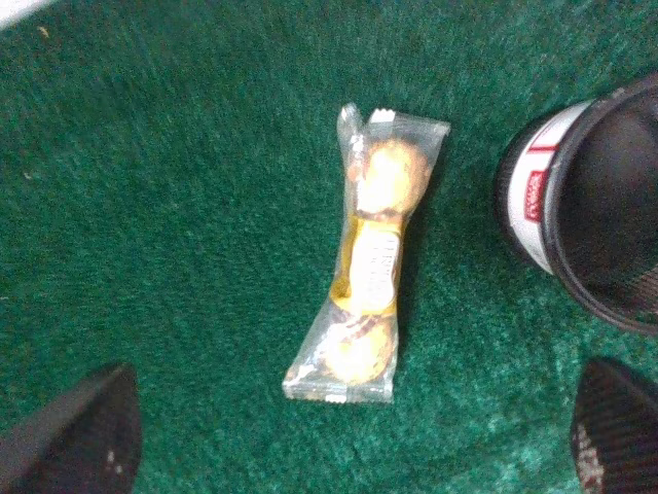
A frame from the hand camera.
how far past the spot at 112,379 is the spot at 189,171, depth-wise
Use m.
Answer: 0.202 metres
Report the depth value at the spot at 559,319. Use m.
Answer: 0.319 metres
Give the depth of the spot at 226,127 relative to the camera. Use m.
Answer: 0.309 metres
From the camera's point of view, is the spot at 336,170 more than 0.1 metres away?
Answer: yes
